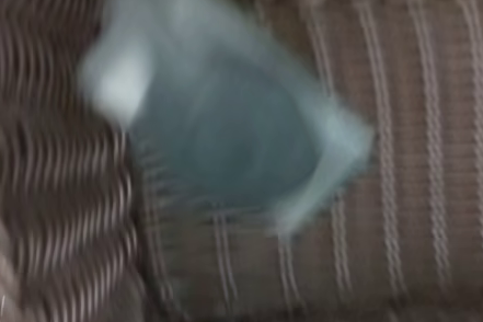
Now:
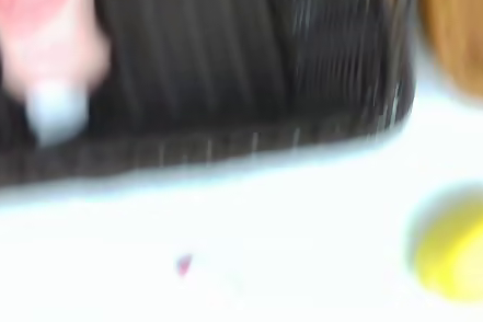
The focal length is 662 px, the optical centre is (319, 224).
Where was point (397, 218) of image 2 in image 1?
out of view
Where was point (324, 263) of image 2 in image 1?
out of view
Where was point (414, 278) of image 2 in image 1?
out of view
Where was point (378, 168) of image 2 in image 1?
out of view
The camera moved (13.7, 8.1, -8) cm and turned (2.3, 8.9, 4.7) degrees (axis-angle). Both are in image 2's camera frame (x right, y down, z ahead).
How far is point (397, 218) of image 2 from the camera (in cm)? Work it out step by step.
Same point in image 1: out of view, so can't triangulate
Depth by eye ≈ 42.3 cm
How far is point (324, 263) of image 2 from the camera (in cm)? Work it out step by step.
Same point in image 1: out of view, so can't triangulate
Depth by eye ≈ 40.8 cm
